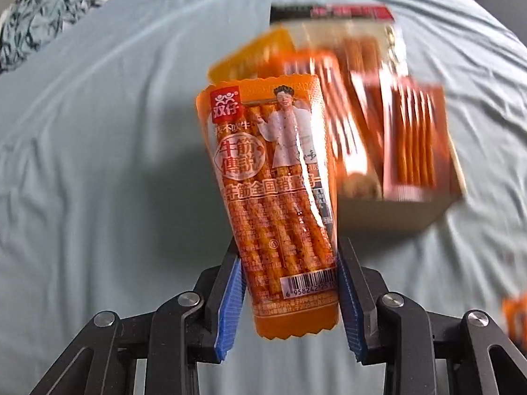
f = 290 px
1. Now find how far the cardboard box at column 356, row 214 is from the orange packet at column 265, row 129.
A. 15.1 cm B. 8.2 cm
A
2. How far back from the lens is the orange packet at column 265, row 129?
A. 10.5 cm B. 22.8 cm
A
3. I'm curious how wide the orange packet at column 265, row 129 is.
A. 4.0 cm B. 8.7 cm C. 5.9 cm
A
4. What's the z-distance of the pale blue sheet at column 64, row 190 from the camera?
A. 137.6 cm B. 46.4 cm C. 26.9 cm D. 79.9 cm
C
